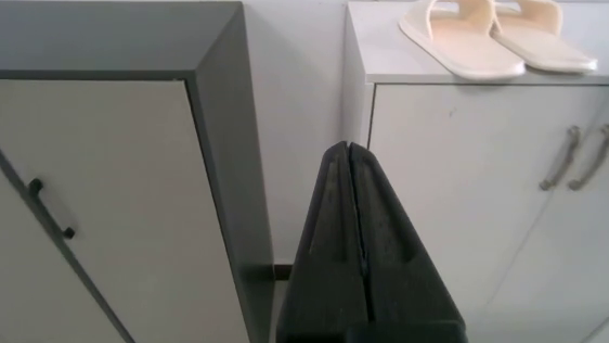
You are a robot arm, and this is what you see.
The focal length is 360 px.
Query: From the spot at pixel (562, 90), how far is the spot at pixel (453, 148) (centimetres)? Spell it out.
Result: Nine centimetres.
Query: Depth of the door handles at pixel (595, 162) from the viewer (centimetres)? Spell it out. (Use 'skip' if it's out of view.)
Result: Thirty centimetres.
